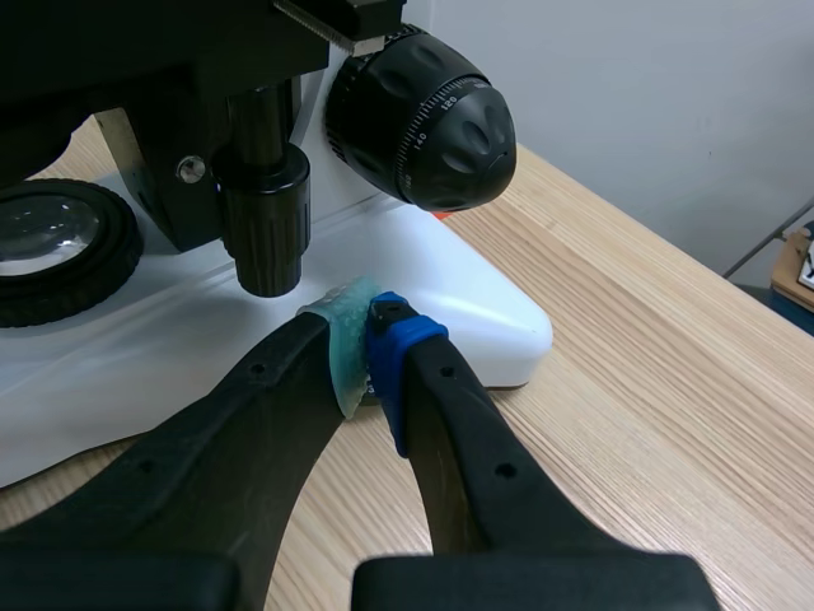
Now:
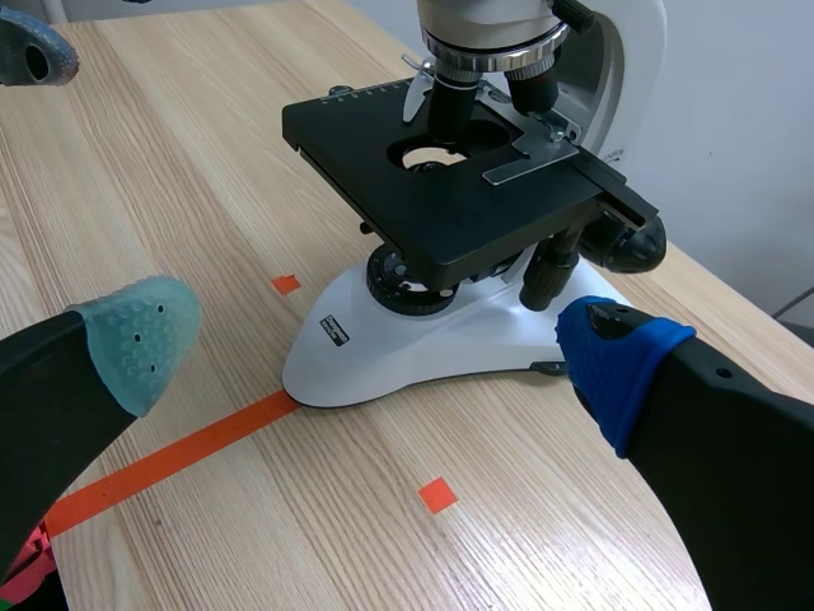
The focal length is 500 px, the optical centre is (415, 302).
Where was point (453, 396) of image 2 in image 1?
hidden
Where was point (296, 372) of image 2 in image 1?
out of view
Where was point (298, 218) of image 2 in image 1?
out of view
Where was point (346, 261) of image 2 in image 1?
hidden
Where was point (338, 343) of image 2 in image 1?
out of view
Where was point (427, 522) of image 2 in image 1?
out of view
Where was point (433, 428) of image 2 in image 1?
hidden
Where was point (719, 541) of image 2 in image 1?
on the gripper
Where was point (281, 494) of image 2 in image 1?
out of view
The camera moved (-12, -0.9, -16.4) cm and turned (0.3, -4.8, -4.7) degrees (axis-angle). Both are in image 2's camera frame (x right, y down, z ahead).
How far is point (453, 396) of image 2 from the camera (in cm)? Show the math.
Same point in image 1: hidden, so can't triangulate
Depth ≈ 37.1 cm
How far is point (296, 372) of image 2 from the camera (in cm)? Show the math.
Same point in image 1: out of view, so can't triangulate
Depth ≈ 33.3 cm
